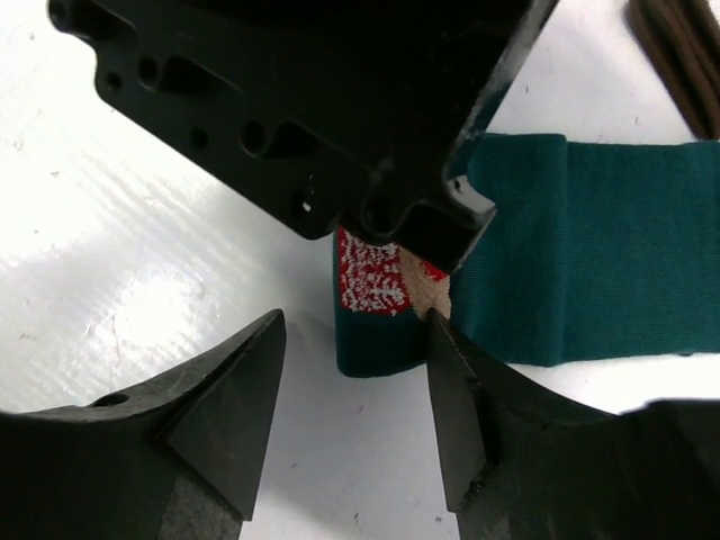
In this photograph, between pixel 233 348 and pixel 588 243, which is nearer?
pixel 233 348

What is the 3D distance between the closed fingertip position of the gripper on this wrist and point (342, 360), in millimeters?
14

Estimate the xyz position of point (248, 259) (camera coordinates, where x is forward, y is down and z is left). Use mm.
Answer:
(156, -3, 43)

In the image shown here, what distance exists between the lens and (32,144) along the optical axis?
0.146 meters

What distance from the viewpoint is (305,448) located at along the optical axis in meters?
0.157

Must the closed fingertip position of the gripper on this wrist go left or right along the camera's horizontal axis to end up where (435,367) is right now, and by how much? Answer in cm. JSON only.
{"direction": "right", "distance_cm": 2.5}

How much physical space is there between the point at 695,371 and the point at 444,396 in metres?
0.134

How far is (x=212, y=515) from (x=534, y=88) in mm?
175

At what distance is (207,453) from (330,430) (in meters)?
0.083

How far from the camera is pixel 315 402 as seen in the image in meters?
0.158

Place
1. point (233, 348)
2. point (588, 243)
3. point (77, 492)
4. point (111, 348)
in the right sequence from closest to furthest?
point (77, 492), point (233, 348), point (111, 348), point (588, 243)

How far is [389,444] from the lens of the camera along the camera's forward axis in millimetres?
162

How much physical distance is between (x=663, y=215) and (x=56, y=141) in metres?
0.225

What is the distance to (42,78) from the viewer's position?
0.147 m

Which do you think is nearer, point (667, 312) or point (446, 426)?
point (446, 426)

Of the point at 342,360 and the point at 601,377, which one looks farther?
the point at 601,377

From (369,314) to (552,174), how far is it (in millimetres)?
91

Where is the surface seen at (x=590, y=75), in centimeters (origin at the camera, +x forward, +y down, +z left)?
(17.6, -7.7, -8.9)

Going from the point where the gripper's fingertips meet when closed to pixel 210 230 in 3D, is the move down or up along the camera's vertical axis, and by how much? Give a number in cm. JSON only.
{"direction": "up", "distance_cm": 3.2}

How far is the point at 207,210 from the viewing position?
0.154 metres

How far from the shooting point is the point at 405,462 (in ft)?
0.533

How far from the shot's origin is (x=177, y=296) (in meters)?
0.152

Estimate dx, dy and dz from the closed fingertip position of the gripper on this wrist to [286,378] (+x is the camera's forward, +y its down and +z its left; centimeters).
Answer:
(0.8, 2.1, 2.4)

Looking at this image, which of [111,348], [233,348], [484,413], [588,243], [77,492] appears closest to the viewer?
[77,492]

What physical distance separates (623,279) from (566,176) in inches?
1.82

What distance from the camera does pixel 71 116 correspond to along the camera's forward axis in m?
0.148

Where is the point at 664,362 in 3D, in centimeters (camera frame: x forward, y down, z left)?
(17.8, 3.9, -12.0)
